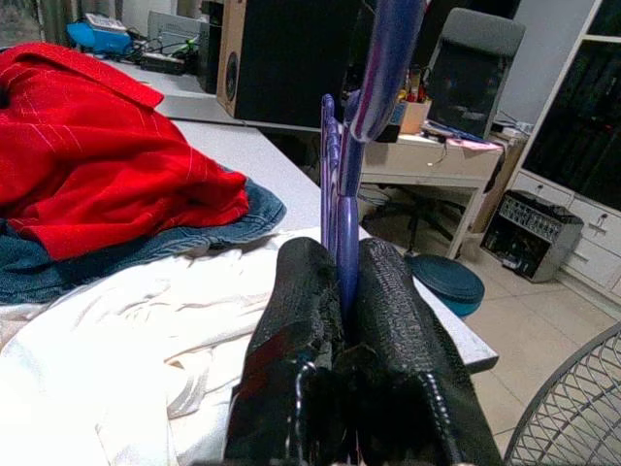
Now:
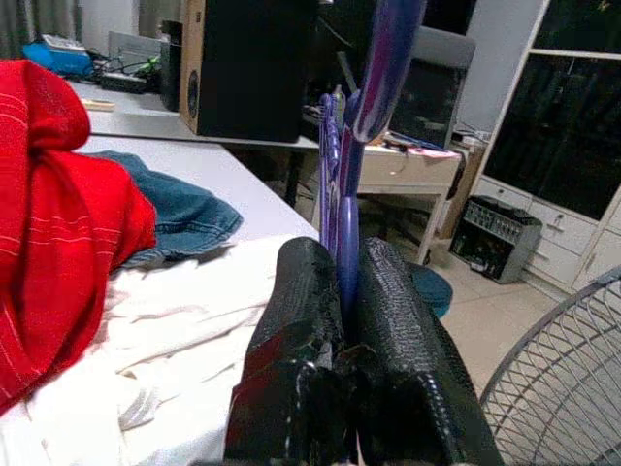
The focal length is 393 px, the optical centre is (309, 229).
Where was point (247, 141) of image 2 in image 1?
[284, 126]
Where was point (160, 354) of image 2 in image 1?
[205, 345]
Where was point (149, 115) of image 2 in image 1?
[187, 96]
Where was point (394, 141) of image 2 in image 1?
[433, 130]
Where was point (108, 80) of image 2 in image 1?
[147, 60]
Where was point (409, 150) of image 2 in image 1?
[449, 141]
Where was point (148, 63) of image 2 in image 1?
[187, 44]
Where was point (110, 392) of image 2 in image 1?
[158, 381]
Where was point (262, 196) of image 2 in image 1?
[299, 184]
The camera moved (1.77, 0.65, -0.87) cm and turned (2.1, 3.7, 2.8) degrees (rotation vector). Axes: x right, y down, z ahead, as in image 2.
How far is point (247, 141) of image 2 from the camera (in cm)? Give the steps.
Same point in image 1: (284, 126)
Lens distortion: small
Without the rotation = (284, 126) rotated by (-2.1, -3.7, -2.8) degrees = (254, 143)
Shift in x = 254 − 247 = 7 px, too small to triangulate
Estimated depth ≈ 96.0 cm
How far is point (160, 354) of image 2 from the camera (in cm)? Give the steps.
Same point in image 1: (205, 345)
Lens distortion: small
Without the rotation = (205, 345) rotated by (-2.1, -3.7, -2.8) degrees = (182, 369)
Shift in x = 182 − 160 = 22 px
Pixels from centre = 182 − 309 = -127 px
Depth = (focal length × move right − pixels from centre × move ahead) / shift = (393 × 1.77 − (-127) × (-0.87)) / 22 = (695.61 − 110.49) / 22 = 585.12 / 22 = 26.6 cm
